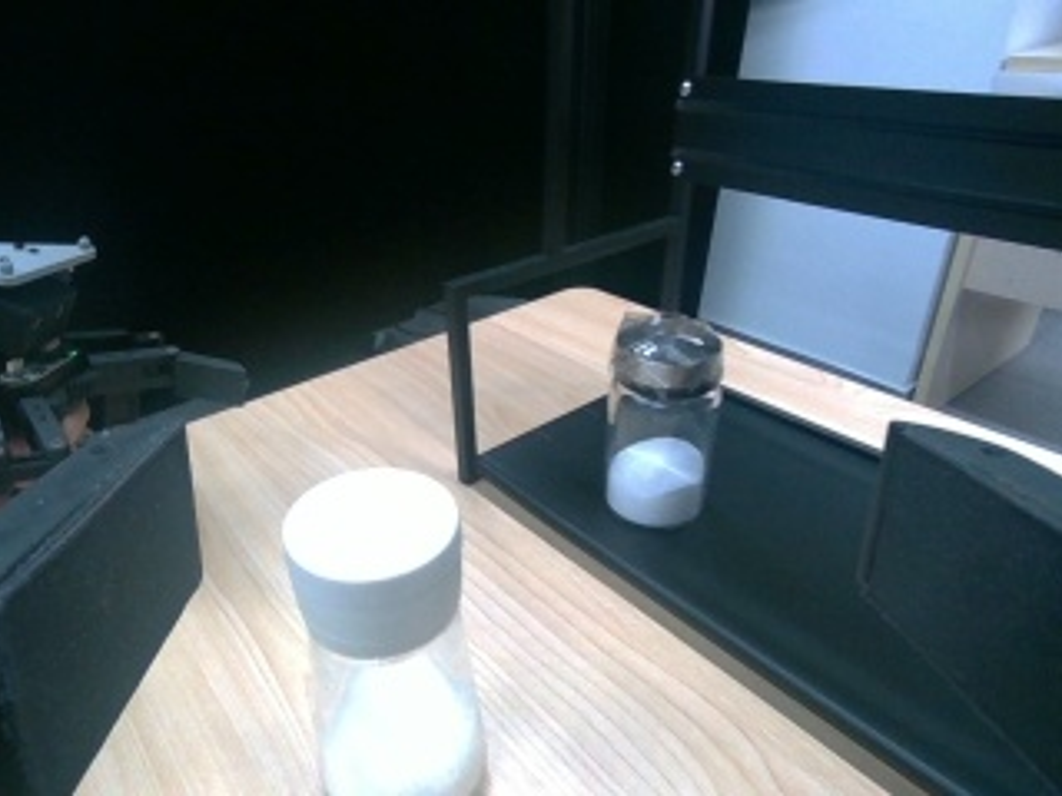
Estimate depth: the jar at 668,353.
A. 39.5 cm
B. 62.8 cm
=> A.
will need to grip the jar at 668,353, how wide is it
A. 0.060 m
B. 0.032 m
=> A.
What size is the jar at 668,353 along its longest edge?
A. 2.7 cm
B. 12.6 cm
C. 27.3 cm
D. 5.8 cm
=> B.
